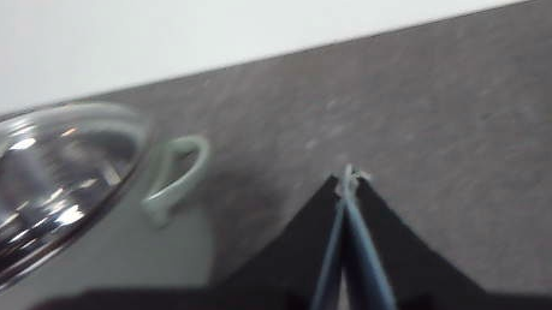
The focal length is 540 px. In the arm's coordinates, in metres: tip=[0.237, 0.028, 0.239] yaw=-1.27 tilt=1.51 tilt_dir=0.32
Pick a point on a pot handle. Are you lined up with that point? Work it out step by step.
Pot handle: pixel (166, 192)
Going straight down, the gripper lands: below the picture
Error right in the picture ≈ -0.146 m
Error up in the picture ≈ 0.177 m
Picture right, in the arm's axes = (cos(yaw), sin(yaw)) = (cos(-1.27), sin(-1.27)) = (0.296, -0.955)
Picture up, in the arm's axes = (-sin(yaw), cos(yaw)) = (0.955, 0.296)
Move = error right × picture right + error up × picture up = -0.146 × (0.296, -0.955) + 0.177 × (0.955, 0.296) = (0.126, 0.192) m
New position = tip + move = (0.237, 0.028) + (0.126, 0.192) = (0.363, 0.220) m
Length of the move = √(0.126² + 0.192²) = 0.230 m
Lined up (within 0.02 m)? 0.230 ≥ 0.02, so no
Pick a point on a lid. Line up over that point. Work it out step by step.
Lid: pixel (37, 173)
Going straight down, the gripper lands: below the picture
Error right in the picture ≈ -0.291 m
Error up in the picture ≈ 0.264 m
Picture right, in the arm's axes = (cos(yaw), sin(yaw)) = (cos(-1.27), sin(-1.27)) = (0.296, -0.955)
Picture up, in the arm's axes = (-sin(yaw), cos(yaw)) = (0.955, 0.296)
Move = error right × picture right + error up × picture up = -0.291 × (0.296, -0.955) + 0.264 × (0.955, 0.296) = (0.166, 0.356) m
New position = tip + move = (0.237, 0.028) + (0.166, 0.356) = (0.403, 0.384) m
Length of the move = √(0.166² + 0.356²) = 0.393 m
Already lined up (within 0.02 m)? 0.393 ≥ 0.02, so no
